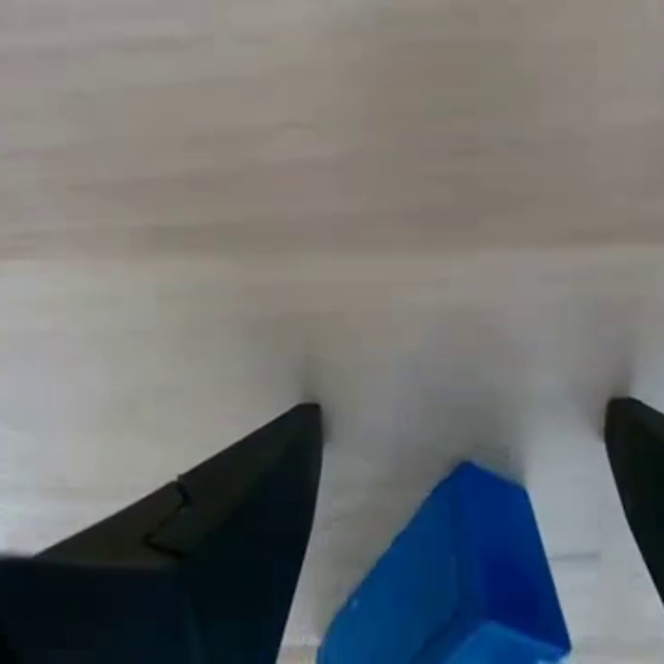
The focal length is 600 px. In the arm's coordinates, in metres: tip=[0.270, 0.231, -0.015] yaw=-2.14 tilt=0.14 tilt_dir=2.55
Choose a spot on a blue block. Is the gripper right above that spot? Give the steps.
Blue block: at (454, 602)
Going straight down, the gripper lands at: (475, 427)
Offset right in the image ≈ -0.005 m
Offset up in the image ≈ -0.010 m
Image right, in the arm's axes = (cos(yaw), sin(yaw)) = (cos(-2.14), sin(-2.14)) = (-0.539, -0.842)
Image up, in the arm's axes = (-sin(yaw), cos(yaw)) = (0.842, -0.539)
Move = offset right · image right + offset up · image up = -0.005 · (-0.539, -0.842) + (-0.010) · (0.842, -0.539) = (-0.006, 0.010) m
Target = tip + move = (0.270, 0.231) + (-0.006, 0.010) = (0.264, 0.241) m
Length of the move = √((-0.006)² + 0.010²) = 0.012 m
Lined up (within 0.02 m)? 0.012 < 0.02, so yes
